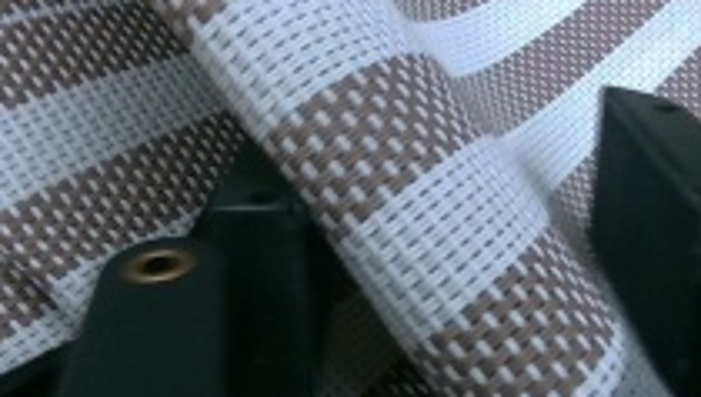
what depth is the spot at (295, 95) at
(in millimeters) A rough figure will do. 71 mm
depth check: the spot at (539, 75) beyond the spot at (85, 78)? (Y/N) Y
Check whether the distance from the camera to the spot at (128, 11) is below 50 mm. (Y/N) N
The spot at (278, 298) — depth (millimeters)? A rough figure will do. 78 mm
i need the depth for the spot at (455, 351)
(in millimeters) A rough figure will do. 69 mm
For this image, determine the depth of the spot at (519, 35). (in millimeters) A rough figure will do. 137 mm
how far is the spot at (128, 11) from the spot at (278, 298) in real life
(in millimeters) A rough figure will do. 49 mm
